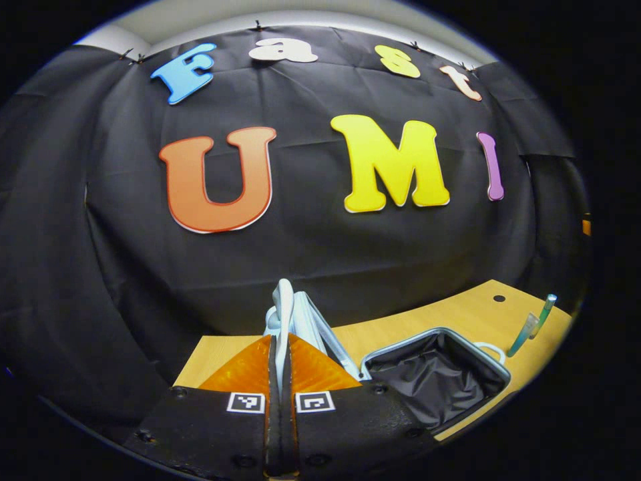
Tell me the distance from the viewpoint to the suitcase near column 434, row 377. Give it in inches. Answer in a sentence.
The suitcase near column 434, row 377 lies at roughly 11.2 in from the camera.
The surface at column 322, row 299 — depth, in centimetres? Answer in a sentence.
The distance between the lens and the surface at column 322, row 299 is 53.0 cm.
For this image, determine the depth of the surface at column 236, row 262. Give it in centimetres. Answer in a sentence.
The surface at column 236, row 262 appears at a camera distance of 47.7 cm.
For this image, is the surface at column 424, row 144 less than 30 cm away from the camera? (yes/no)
No
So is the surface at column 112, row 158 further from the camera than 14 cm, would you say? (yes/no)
Yes
